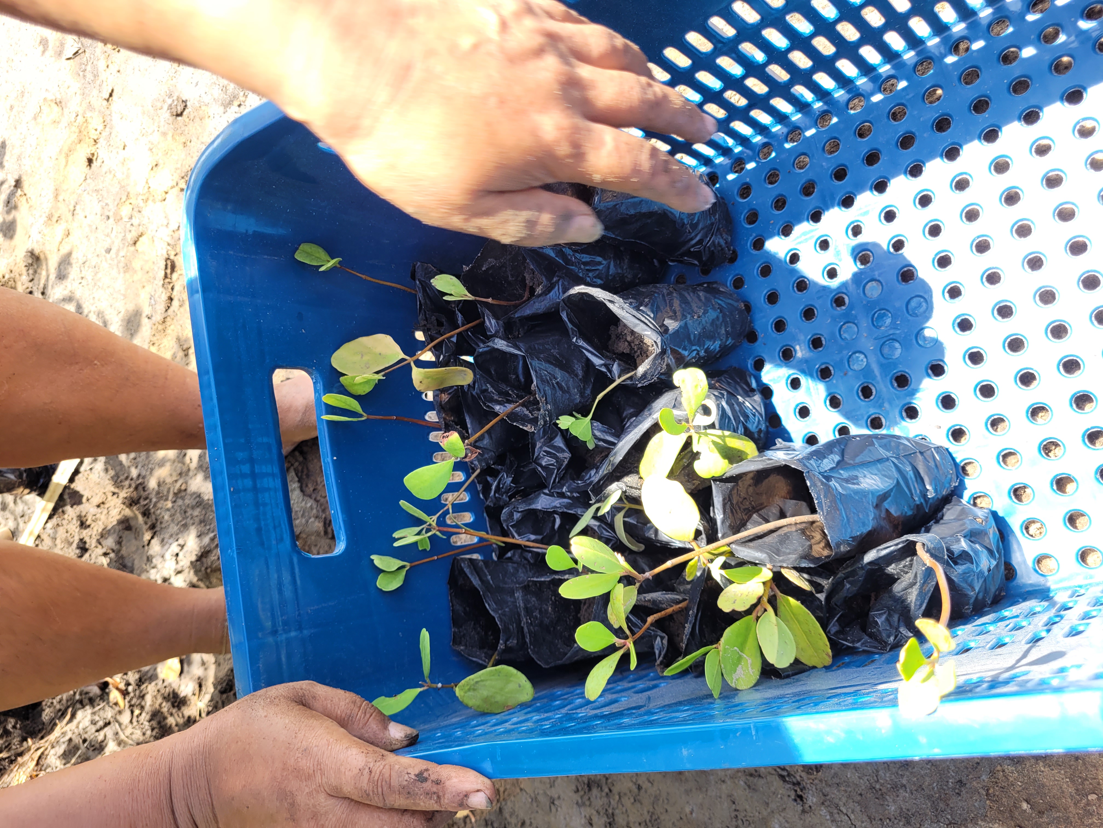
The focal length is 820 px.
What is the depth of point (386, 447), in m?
0.605
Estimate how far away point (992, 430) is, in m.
0.490
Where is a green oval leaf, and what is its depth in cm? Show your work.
Location: (494, 689)
Edges: (456, 693), (532, 686)
Apparent size = sqrt((532 - 456)^2 + (693 - 686)^2) = 76 px
Real size ≈ 4.5 cm
Depth = focal length * real size / apparent size = 820 * 4.5 / 76 = 48.6 cm
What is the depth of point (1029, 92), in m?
0.483
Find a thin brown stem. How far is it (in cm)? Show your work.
Location: (728, 541)
Edges: (633, 576), (816, 514)
Apparent size = sqrt((816 - 633)^2 + (576 - 514)^2) = 193 px
Real size ≈ 10.2 cm
Depth = focal length * real size / apparent size = 820 * 10.2 / 193 = 43.3 cm
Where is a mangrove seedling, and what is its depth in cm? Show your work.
Location: (737, 596)
Edges: (560, 590), (823, 632)
Apparent size = sqrt((823 - 560)^2 + (632 - 590)^2) = 266 px
Real size ≈ 13.7 cm
Depth = focal length * real size / apparent size = 820 * 13.7 / 266 = 42.2 cm
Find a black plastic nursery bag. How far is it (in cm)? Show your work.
Location: (836, 494)
Edges: (717, 518), (955, 474)
Apparent size = sqrt((955 - 717)^2 + (518 - 474)^2) = 242 px
Real size ≈ 13.4 cm
Depth = focal length * real size / apparent size = 820 * 13.4 / 242 = 45.4 cm
